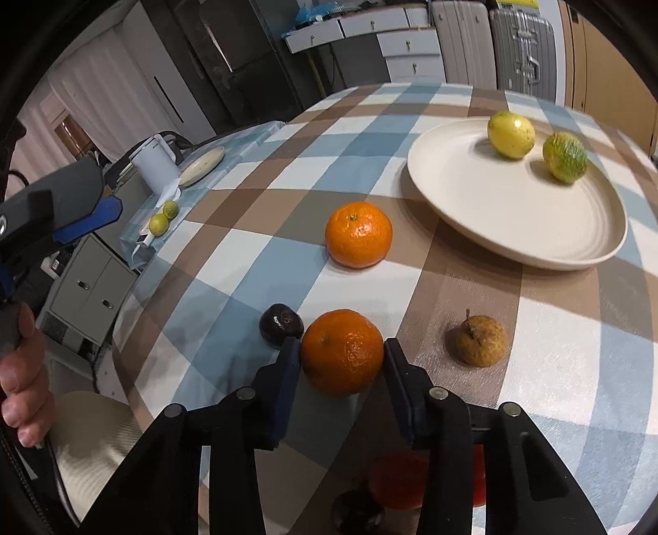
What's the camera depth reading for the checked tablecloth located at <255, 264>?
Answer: 21.0 centimeters
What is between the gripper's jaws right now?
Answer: An orange citrus fruit
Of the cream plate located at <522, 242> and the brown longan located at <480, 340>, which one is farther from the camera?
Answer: The cream plate
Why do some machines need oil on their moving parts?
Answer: Oil reduces friction between the parts, so they wear less and run cooler.
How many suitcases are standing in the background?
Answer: Two
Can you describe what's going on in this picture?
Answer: A black gripper reaches toward an orange citrus fruit on a table with a checked cloth, with other fruit scattered around and a plate holding two yellow-green fruits nearby.
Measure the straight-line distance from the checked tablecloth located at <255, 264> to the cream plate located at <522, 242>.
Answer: 21.5 centimeters
